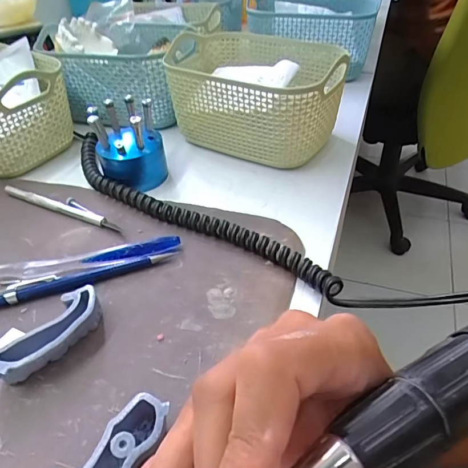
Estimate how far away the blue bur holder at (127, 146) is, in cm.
36.7
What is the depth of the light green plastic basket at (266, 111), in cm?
41.3
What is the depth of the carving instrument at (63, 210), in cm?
34.8
